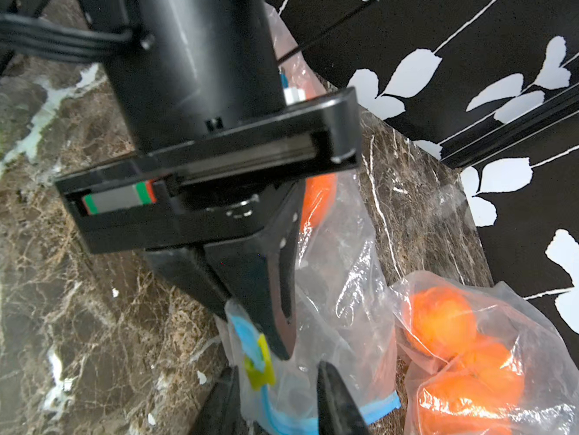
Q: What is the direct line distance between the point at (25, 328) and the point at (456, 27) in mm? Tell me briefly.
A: About 588 millimeters apart.
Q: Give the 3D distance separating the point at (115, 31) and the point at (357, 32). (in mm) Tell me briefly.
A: Best guess: 462 millimeters.
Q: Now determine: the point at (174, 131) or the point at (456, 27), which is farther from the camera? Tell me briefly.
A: The point at (456, 27).
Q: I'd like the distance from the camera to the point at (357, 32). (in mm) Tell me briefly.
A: The camera is 450 millimeters from the point at (357, 32).
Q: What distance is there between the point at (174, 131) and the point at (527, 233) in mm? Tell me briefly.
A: Estimated: 679 millimeters.
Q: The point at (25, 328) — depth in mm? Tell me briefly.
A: The depth is 148 millimeters.
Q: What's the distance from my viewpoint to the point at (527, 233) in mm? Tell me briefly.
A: Its depth is about 567 millimeters.
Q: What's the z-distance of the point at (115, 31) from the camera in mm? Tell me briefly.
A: 72 millimeters from the camera.
